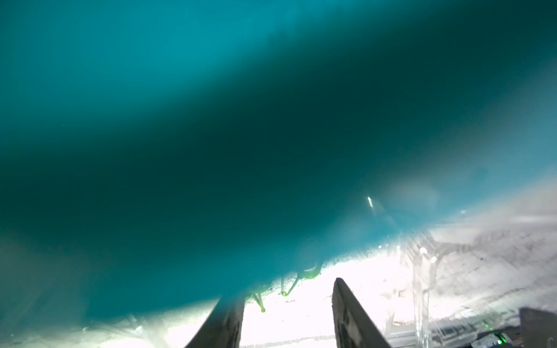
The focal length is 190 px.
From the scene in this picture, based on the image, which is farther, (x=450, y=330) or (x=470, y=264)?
(x=450, y=330)

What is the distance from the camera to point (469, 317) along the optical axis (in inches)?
10.68

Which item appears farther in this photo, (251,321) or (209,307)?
(251,321)

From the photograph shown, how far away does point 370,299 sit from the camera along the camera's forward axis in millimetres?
210

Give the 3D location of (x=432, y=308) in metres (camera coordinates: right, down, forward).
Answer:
(0.186, 0.155, 0.243)

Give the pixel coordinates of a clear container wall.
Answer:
[422,271]

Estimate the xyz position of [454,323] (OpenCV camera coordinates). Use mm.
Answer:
(240, 194, 273)

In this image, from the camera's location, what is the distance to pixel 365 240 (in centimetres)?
16.3

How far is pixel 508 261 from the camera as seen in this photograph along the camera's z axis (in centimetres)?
21.5

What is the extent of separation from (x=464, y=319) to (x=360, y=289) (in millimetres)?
206

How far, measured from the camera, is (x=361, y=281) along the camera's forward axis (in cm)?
19.2

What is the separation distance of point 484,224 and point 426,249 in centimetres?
5.5

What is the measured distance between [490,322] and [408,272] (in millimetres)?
212

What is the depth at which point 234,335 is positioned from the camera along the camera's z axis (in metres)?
0.079

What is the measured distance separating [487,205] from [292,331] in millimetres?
223

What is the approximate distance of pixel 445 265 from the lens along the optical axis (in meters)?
0.200

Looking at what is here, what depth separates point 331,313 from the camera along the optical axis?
0.213 metres
